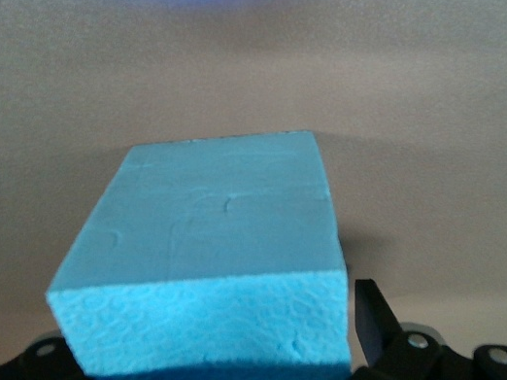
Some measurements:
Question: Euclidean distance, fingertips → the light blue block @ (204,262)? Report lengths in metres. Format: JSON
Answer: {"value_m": 0.098}

